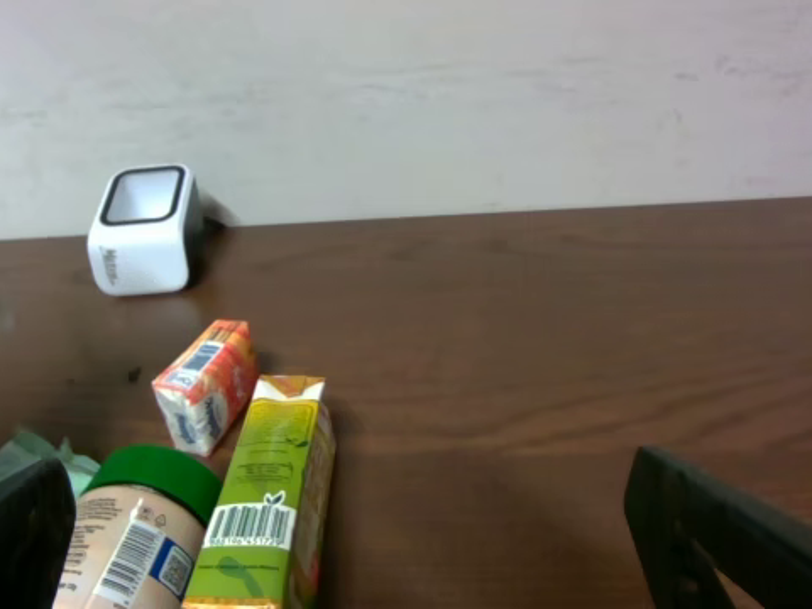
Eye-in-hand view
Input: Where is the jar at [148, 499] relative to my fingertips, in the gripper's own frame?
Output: left by 7.9 cm, then down by 9.6 cm, then forward by 9.8 cm
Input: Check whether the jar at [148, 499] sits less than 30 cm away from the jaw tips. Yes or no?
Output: yes
